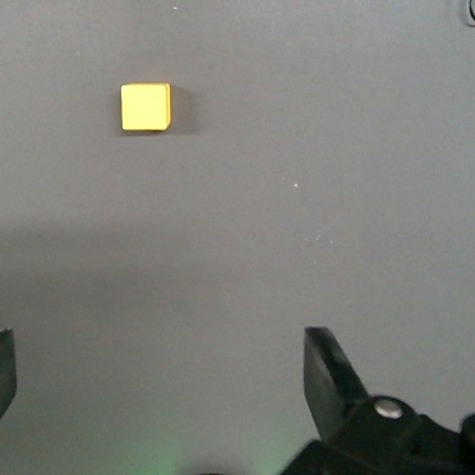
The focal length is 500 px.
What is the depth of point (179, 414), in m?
0.681
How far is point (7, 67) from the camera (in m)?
0.611
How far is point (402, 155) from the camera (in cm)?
59.1
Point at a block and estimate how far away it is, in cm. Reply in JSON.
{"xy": [146, 101], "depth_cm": 55.2}
